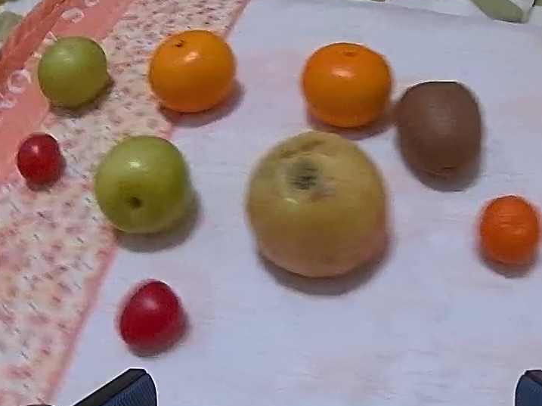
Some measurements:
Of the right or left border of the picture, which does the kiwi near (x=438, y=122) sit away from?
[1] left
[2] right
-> [1]
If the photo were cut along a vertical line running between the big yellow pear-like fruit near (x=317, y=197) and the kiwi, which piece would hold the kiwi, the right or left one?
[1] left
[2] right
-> [2]
